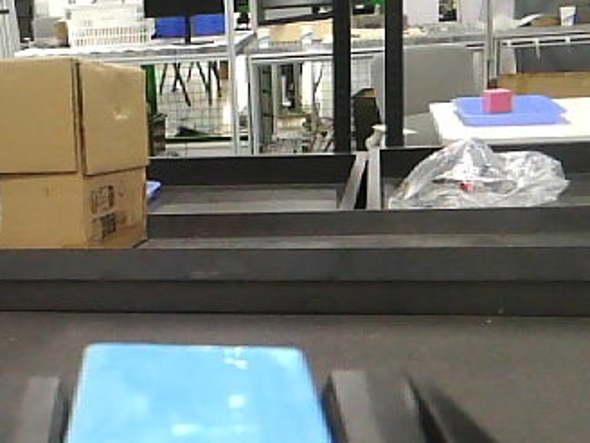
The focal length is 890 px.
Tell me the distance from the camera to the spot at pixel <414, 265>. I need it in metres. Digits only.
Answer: 0.945
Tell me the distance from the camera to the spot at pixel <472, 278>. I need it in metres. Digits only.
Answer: 0.943
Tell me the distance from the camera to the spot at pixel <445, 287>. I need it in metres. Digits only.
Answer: 0.954
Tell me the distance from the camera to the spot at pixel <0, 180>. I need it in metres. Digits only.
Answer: 0.997
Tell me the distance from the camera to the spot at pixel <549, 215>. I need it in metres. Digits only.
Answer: 1.182
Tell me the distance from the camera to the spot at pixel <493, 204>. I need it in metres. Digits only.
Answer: 1.571
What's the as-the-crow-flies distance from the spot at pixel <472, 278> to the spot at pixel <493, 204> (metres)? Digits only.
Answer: 0.652
